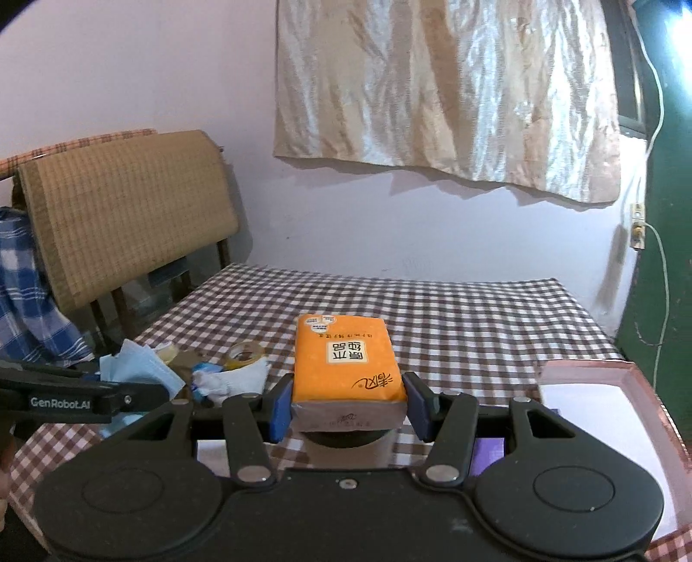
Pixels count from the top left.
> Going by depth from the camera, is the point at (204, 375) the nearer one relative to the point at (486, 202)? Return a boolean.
True
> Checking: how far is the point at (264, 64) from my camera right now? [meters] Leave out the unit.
0.965
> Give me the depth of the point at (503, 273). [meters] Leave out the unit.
1.083
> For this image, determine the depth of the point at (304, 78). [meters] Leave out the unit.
0.918
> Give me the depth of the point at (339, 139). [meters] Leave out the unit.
1.007
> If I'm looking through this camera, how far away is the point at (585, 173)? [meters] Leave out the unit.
0.819
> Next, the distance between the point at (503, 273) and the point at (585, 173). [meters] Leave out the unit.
0.496
